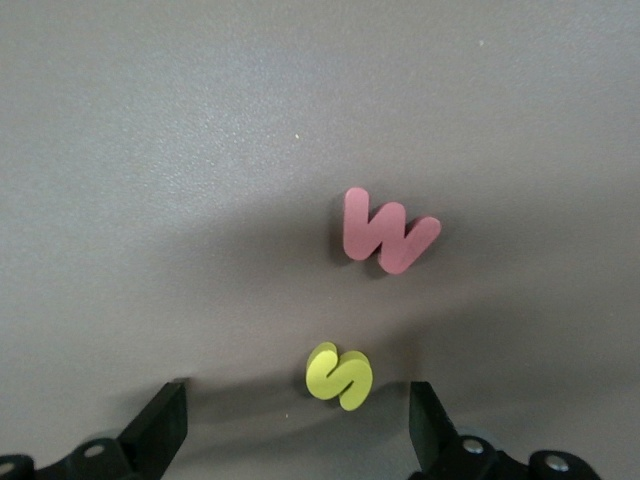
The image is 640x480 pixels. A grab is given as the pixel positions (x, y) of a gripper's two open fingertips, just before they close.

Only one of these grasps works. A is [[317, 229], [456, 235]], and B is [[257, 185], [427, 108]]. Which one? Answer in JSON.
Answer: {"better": "A", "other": "misses"}

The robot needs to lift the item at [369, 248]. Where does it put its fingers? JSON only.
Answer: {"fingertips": [[358, 291], [404, 173]]}

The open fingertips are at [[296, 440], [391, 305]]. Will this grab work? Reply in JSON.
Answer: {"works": true}

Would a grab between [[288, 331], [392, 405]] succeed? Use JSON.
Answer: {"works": true}

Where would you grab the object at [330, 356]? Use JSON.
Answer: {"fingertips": [[280, 384], [396, 362]]}

